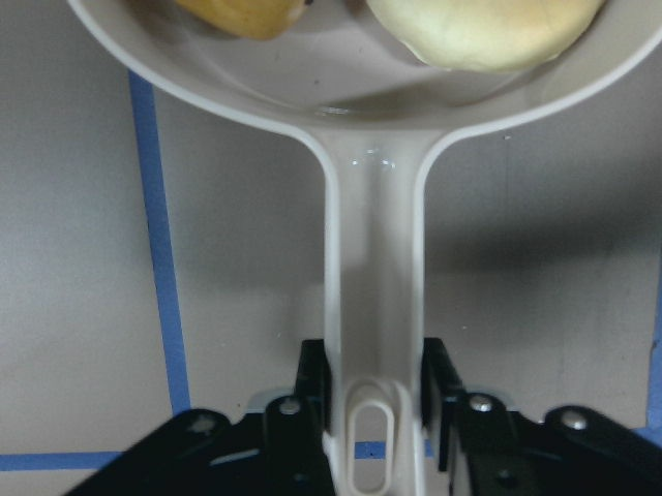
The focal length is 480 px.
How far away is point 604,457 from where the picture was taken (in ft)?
0.302

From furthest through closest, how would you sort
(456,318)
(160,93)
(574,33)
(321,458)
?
(456,318) → (160,93) → (574,33) → (321,458)

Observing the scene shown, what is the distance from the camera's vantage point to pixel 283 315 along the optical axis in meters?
0.231

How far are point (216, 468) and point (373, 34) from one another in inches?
6.46

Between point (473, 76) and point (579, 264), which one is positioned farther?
point (579, 264)

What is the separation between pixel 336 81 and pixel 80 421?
0.681 feet

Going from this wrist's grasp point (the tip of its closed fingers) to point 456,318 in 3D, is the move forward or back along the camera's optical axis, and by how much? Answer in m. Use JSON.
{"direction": "forward", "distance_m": 0.072}

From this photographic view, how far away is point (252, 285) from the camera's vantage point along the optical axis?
22.8 centimetres

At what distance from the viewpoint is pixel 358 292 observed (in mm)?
150

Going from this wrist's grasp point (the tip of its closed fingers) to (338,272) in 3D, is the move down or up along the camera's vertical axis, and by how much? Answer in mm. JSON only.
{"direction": "up", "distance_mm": 31}

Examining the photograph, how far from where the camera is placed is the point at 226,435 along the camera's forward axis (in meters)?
0.104

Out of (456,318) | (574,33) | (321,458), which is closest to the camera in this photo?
(321,458)

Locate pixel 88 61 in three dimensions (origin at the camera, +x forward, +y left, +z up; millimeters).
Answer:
(208, 108, 80)

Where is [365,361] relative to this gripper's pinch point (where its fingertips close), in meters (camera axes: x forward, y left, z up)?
(-0.007, 0.003, 0.003)

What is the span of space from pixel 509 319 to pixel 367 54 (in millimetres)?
138

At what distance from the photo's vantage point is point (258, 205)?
220 mm

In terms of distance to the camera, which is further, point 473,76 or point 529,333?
point 529,333

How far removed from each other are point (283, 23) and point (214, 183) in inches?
3.03

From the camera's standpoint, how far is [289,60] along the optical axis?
194 millimetres

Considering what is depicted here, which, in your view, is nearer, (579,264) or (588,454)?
(588,454)

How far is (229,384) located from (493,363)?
13.0 cm

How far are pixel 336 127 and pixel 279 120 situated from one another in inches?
0.88

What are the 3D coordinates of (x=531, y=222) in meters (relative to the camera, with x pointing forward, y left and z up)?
(0.222, -0.088, 0.011)

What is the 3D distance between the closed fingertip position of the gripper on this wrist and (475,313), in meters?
0.090

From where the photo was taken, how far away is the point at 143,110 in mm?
212

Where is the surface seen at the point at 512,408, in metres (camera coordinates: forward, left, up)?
(0.116, -0.041, -0.039)

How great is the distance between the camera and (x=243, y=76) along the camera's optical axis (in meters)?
0.194
